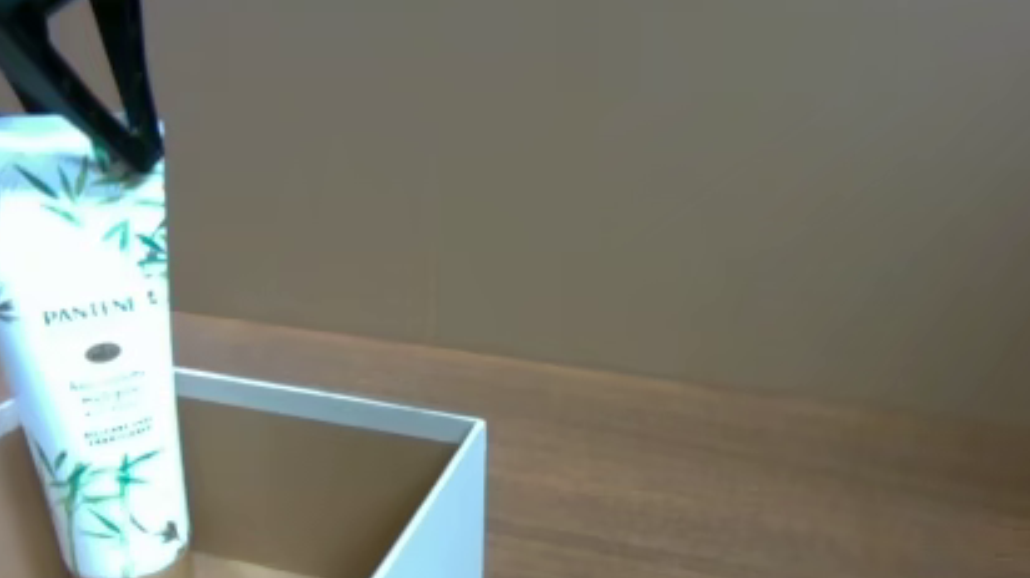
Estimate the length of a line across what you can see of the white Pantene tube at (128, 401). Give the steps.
Actual span: about 19.9 cm
Opposite edges: (23, 118), (191, 571)
Apparent span = sqrt((191 - 23)^2 + (571 - 118)^2) = 483 px
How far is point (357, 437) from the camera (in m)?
0.346
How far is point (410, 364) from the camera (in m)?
0.622
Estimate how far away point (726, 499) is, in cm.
48.6
